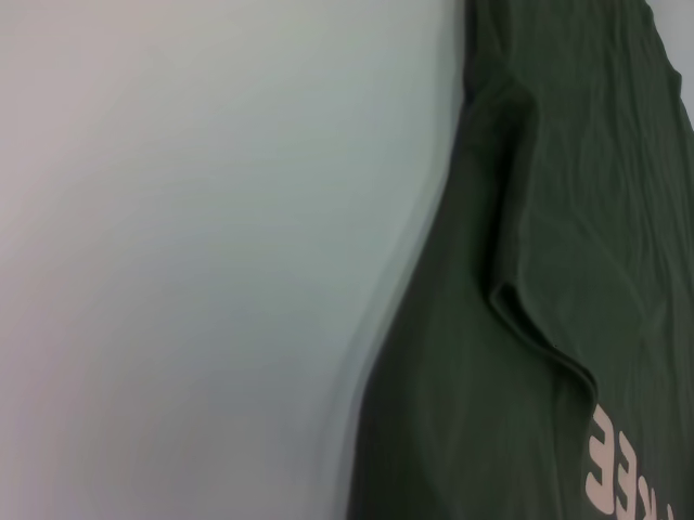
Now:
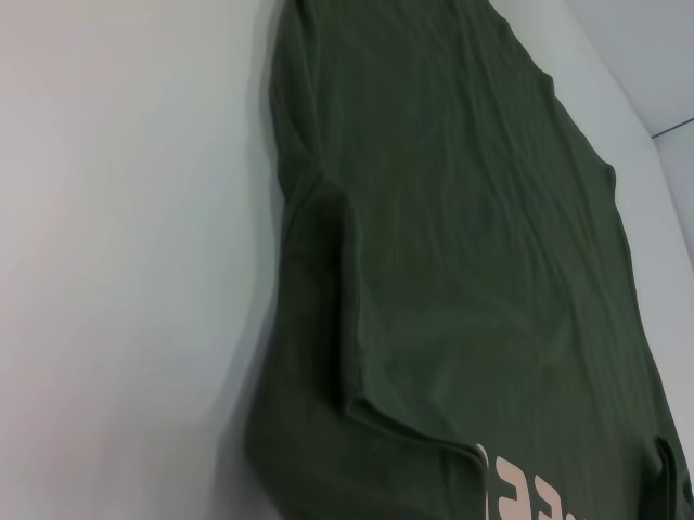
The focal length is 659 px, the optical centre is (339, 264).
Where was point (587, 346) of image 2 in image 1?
[676, 336]
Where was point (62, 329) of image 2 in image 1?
[300, 134]
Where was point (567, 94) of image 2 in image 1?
[689, 101]
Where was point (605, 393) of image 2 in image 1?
[684, 386]
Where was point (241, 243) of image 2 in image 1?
[428, 120]
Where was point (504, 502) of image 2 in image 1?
[594, 442]
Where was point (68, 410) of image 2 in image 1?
[298, 202]
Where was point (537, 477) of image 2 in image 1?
[621, 433]
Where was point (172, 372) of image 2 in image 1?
[369, 207]
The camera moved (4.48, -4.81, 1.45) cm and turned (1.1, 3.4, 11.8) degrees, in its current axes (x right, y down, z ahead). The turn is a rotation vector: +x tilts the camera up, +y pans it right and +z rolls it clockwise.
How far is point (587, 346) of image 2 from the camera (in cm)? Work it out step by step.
Match in image 1: (676, 336)
Lens distortion: small
Corrected for the turn = (676, 336) rotated by (-1.1, -3.4, -11.8) degrees = (637, 282)
Shift in y = 282 - 346 = -64 px
Pixels from centre = 282 - 264 = 18 px
Depth = (focal length · move down - pixels from centre · move ahead) / shift = (659 · (-4.81) - 18 · 1.45) / (-64) = (-3169.79 - 26.1) / (-64) = -3195.89 / (-64) = 49.9 cm
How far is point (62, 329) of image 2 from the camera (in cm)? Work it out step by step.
Match in image 1: (300, 134)
Lens distortion: small
Corrected for the turn = (300, 134) rotated by (-1.1, -3.4, -11.8) degrees = (236, 161)
Shift in x = 236 - 62 = 174 px
Pixels from centre = 236 - 339 = -103 px
Depth = (focal length · move right - pixels from centre · move ahead) / shift = (659 · 4.48 - (-103) · 1.45) / 174 = (2952.32 - (-149.35)) / 174 = 3101.67 / 174 = 17.8 cm
